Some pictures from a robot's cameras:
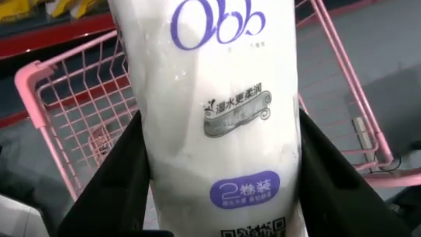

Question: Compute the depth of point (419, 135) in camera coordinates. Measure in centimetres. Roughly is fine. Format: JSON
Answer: {"value_cm": 161}

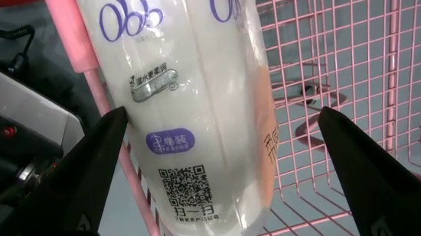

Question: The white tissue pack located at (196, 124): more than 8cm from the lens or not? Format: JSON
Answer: {"value": true}

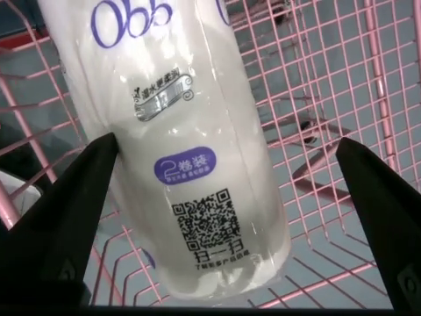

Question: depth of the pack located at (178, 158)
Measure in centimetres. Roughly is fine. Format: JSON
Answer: {"value_cm": 12}

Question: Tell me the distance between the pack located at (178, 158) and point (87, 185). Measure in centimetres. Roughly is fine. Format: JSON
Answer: {"value_cm": 4}

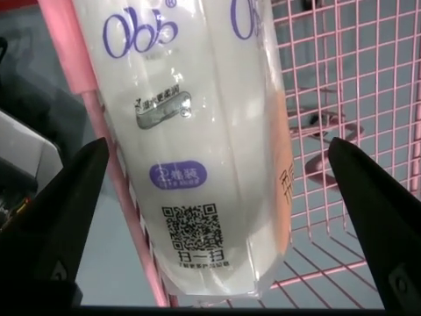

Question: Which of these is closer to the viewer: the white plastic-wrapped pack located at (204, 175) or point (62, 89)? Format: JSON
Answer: {"value": "white plastic-wrapped pack located at (204, 175)"}

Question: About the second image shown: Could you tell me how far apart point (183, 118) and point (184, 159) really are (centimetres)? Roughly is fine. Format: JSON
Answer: {"value_cm": 2}

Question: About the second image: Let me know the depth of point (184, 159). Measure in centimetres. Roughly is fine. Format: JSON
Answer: {"value_cm": 13}

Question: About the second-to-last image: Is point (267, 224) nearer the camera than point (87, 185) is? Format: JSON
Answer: {"value": false}

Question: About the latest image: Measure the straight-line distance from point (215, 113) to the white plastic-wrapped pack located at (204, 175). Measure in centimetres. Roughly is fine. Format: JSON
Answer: {"value_cm": 3}

